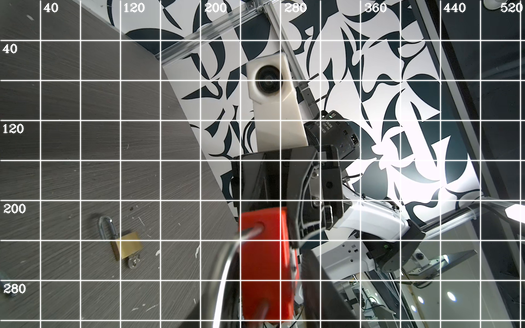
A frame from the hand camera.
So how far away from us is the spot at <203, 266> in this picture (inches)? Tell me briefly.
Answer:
16.0 in from the camera.
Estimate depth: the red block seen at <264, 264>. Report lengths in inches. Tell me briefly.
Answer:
That's 3.0 in.
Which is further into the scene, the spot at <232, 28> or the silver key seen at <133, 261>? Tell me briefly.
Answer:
Farther: the spot at <232, 28>
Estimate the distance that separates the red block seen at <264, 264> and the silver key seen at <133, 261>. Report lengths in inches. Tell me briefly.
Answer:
About 11.3 in, straight-line.
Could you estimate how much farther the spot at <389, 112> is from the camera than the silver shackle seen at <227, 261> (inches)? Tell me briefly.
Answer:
By about 25.5 in.
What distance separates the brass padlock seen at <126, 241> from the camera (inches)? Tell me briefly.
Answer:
10.2 in.
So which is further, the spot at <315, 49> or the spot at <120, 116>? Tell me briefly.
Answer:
The spot at <315, 49>, I'd say.
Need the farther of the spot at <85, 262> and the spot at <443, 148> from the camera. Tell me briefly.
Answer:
The spot at <443, 148>, it's more distant.
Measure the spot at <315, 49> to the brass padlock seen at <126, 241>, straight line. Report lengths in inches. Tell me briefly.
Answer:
About 30.2 in.
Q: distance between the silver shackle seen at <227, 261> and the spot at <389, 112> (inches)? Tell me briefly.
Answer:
Estimated: 32.8 in.
